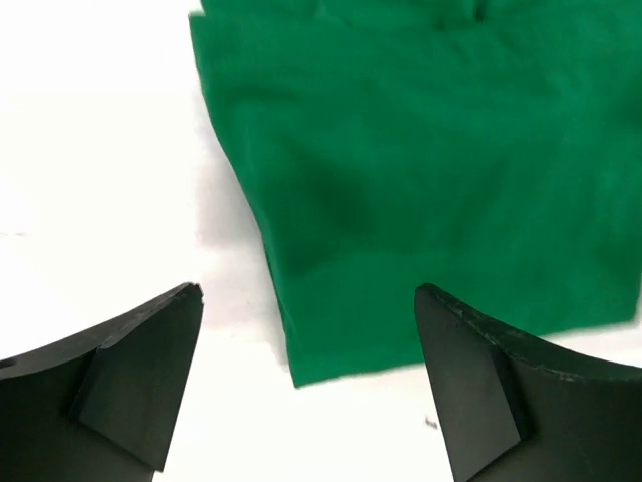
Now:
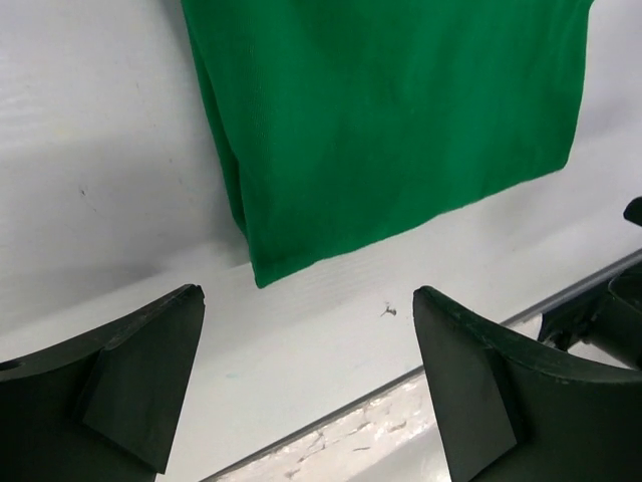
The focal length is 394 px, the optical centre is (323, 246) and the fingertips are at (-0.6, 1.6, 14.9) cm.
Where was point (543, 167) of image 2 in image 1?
[601, 318]
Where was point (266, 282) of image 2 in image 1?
[302, 381]
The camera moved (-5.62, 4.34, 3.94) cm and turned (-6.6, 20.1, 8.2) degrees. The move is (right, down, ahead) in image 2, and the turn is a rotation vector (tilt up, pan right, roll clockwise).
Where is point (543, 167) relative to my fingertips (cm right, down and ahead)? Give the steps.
Match in image 1: (601, 318)
Lens distortion: small
Corrected for the turn = (601, 318) rotated by (6.6, -20.1, -8.2) degrees = (431, 239)
Shift in x = 431 - 543 = -112 px
Pixels from centre = 431 - 323 = 108 px
Depth = (focal length × move right - pixels from centre × move ahead) / shift = (394 × (-5.62) - 108 × 3.94) / (-112) = (-2214.28 - 425.52) / (-112) = -2639.8 / (-112) = 23.6 cm
Right of the camera = (x - centre x) × depth / focal length = (543 - 323) × 23.6 / 394 = 13.2 cm
Down from the camera = (y - centre y) × depth / focal length = (167 - 246) × 23.6 / 394 = -4.7 cm
From the fingertips = (right, down, depth) - fingertips = (13.2, -4.7, 23.6) - (-0.6, 1.6, 14.9) = (13.8, -6.3, 8.7) cm
Would the fingertips close on that exact spot? no
